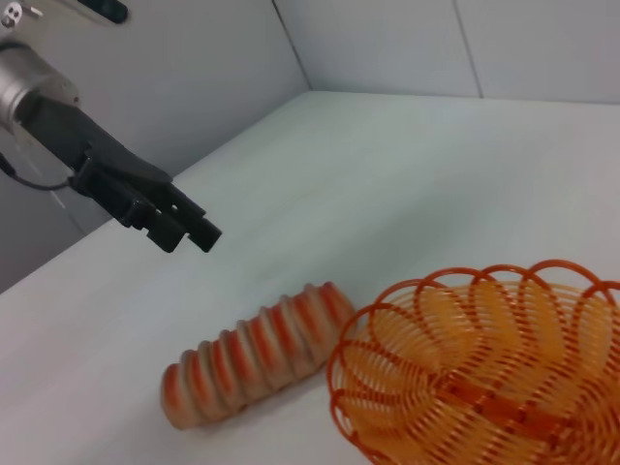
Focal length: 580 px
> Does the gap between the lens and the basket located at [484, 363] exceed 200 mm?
Yes
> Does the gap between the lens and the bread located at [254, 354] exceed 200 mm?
Yes
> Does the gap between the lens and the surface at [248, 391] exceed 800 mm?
No
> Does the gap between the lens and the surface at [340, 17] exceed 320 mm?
Yes
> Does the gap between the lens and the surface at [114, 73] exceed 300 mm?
Yes
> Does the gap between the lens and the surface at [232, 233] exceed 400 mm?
Yes
